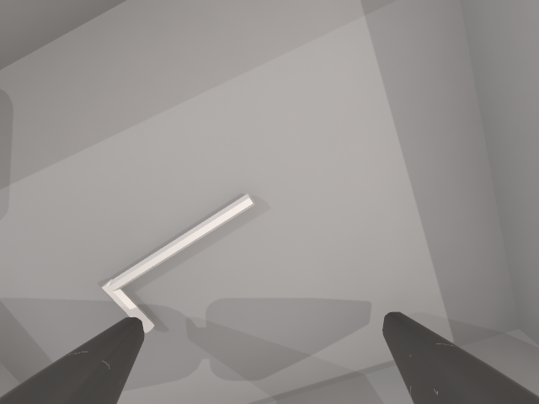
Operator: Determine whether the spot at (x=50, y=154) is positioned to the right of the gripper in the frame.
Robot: no
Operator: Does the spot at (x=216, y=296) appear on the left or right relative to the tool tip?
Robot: left
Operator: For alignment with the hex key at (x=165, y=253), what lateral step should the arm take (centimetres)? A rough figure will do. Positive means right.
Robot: -4
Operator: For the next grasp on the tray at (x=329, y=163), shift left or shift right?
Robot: right
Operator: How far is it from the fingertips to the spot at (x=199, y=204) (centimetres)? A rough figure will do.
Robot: 5
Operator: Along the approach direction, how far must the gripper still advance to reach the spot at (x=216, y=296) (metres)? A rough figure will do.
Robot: 0.01
